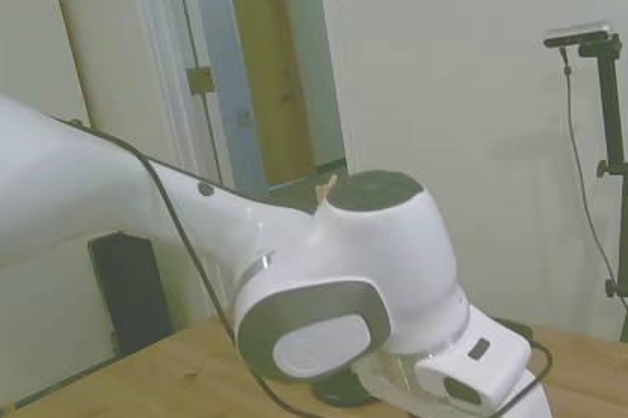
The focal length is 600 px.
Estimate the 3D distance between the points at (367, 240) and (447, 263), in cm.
7.1
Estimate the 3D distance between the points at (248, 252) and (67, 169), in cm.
15.6
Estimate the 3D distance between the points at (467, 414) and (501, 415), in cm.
5.3
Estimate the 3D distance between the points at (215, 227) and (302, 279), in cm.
12.2
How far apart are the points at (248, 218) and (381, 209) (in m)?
0.15
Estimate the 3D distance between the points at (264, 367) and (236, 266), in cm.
10.2
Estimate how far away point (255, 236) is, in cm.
49.8
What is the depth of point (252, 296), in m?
0.42
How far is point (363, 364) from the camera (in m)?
0.58
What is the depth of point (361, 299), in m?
0.42
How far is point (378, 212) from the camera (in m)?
0.41
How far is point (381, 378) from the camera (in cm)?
56.9
